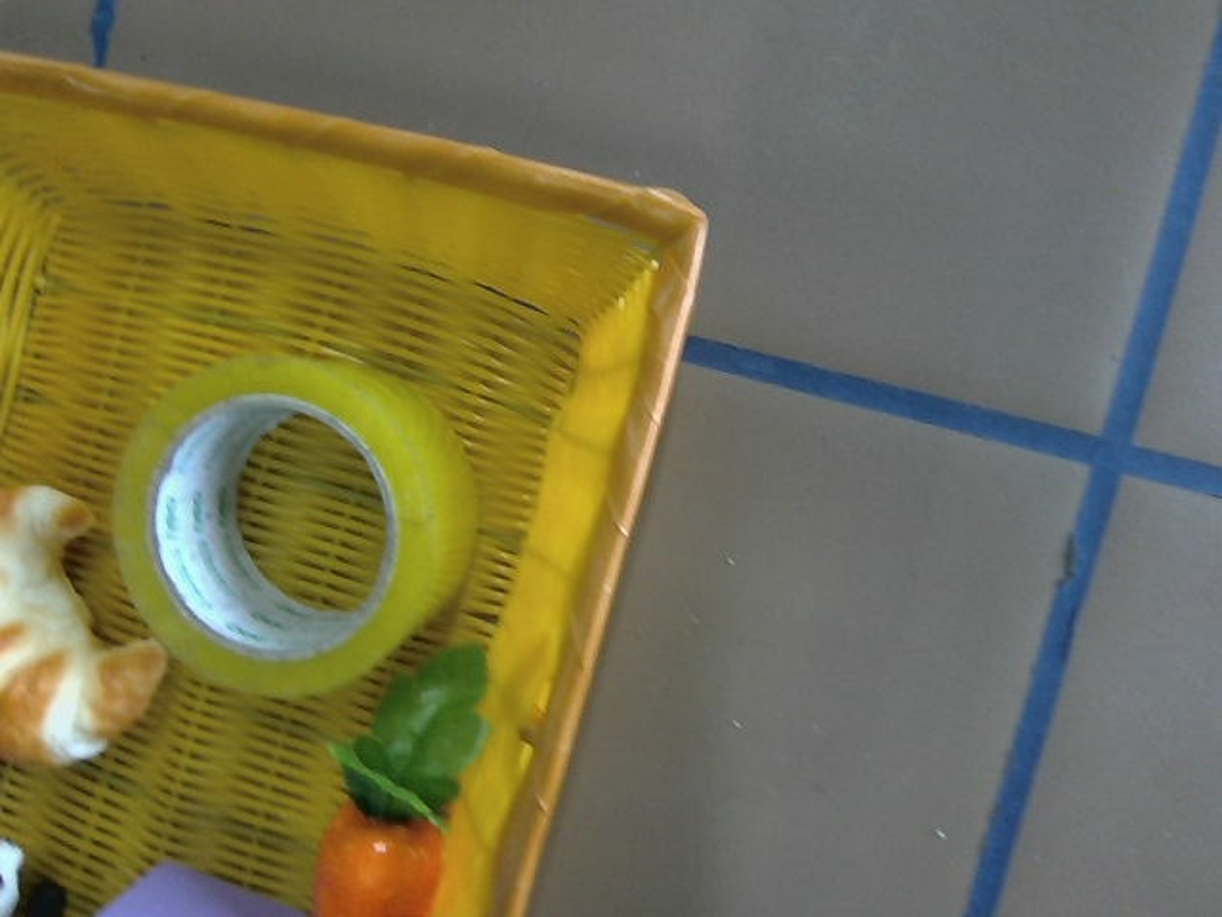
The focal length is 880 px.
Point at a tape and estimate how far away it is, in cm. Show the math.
Pixel: (231, 625)
Edge pixels: (115, 512), (473, 543)
Size in pixels = sqrt((473 - 115)^2 + (543 - 512)^2) = 359 px
Actual size: about 11.5 cm
Distance from the camera = focal length * actual size / size in pixels = 880 * 11.5 / 359 = 28.2 cm
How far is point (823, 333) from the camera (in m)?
0.309
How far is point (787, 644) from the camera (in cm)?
31.2
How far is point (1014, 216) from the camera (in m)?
0.300
